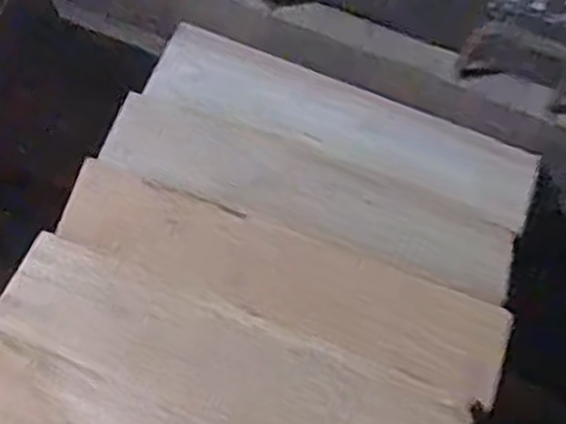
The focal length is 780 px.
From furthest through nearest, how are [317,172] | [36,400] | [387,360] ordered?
1. [317,172]
2. [387,360]
3. [36,400]

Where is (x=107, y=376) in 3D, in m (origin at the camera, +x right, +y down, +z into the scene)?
(-0.149, 0.139, 0.640)

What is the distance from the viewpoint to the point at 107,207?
2.392ft

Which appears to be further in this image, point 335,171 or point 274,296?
point 335,171

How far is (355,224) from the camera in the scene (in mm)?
789

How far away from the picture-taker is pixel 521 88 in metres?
0.85

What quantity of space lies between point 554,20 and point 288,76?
0.27 metres

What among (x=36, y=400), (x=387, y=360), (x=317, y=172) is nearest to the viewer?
(x=36, y=400)

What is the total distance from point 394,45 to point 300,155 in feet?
0.54

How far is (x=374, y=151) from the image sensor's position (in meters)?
0.83

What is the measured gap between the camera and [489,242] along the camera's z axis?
2.614ft

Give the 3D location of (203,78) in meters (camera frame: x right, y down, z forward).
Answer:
(-0.084, -0.139, 0.814)

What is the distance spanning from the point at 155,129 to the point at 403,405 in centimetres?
35.3

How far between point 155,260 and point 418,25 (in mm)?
383

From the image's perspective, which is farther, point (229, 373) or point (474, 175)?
point (474, 175)

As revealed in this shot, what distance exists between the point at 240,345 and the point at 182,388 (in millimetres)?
66

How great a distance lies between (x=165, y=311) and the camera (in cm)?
67.9

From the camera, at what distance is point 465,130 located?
868mm

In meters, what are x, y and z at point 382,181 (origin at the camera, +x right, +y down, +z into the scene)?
(0.100, -0.030, 0.813)

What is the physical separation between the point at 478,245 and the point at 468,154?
0.11 m

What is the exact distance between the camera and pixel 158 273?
2.309 feet

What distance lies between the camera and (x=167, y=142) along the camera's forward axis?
2.538ft

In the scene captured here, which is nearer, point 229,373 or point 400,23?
point 229,373
